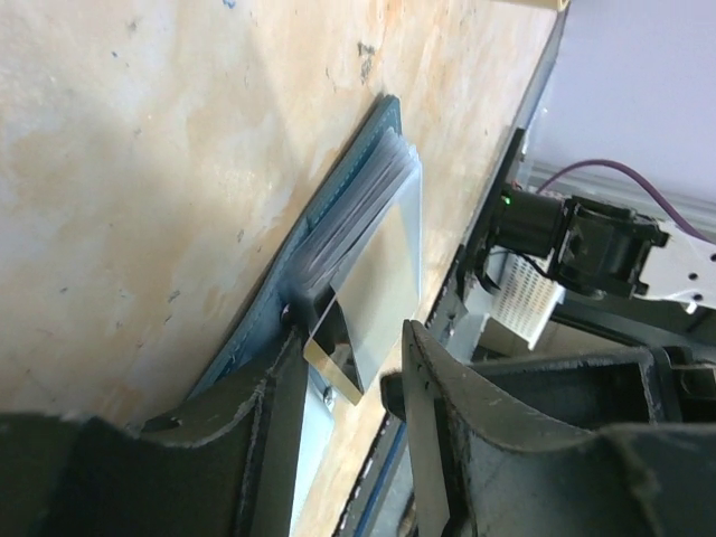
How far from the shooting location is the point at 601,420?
0.155m

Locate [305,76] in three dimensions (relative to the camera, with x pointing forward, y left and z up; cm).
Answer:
(11.5, 1.2, 4.6)

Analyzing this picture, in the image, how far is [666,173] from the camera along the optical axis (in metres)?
0.750

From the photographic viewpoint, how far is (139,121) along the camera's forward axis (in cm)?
7.5

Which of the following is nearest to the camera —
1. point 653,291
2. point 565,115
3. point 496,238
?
point 653,291

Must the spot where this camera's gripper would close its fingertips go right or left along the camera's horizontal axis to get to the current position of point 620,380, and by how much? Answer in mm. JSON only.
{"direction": "right", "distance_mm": 85}

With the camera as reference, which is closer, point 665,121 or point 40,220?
point 40,220

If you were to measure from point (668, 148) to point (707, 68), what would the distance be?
0.136 meters

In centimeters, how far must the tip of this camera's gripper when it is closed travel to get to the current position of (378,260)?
2.5

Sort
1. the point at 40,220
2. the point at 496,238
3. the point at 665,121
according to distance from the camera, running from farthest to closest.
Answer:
the point at 665,121
the point at 496,238
the point at 40,220

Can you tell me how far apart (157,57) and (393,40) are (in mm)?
99

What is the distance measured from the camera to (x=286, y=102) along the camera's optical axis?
0.365 ft

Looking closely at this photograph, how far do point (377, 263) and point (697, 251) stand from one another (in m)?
0.371

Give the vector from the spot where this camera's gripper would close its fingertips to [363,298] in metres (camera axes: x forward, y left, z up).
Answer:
(0.008, -0.003, 0.010)

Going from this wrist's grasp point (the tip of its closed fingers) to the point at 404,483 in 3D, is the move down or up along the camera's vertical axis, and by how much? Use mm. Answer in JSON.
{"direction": "down", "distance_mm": 223}

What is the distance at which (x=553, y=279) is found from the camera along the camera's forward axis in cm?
47.3

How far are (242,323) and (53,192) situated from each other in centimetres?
6.1

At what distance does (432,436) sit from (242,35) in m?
0.082

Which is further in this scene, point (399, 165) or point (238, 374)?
point (399, 165)

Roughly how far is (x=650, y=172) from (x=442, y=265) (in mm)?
576

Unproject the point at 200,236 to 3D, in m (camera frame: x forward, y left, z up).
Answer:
(0.098, 0.032, 0.006)

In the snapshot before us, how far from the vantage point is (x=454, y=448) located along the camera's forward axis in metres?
0.066

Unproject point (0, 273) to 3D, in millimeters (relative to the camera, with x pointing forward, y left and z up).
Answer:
(63, 47, -1)

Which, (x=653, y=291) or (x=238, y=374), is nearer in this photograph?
(x=238, y=374)

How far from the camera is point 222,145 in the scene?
3.74 inches

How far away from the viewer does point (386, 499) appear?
44.9 cm

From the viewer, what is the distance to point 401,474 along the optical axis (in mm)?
492
